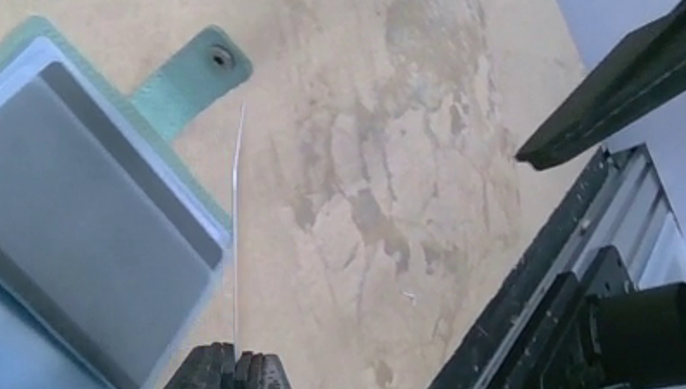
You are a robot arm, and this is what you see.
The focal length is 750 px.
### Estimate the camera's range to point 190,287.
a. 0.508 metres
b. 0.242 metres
b

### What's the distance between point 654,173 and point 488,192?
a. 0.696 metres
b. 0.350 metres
b

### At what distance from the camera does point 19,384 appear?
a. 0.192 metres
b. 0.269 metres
a

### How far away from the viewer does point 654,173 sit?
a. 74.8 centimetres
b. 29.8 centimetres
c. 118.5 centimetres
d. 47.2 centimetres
a

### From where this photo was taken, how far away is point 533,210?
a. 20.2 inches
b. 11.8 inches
a

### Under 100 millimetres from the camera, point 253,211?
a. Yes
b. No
b

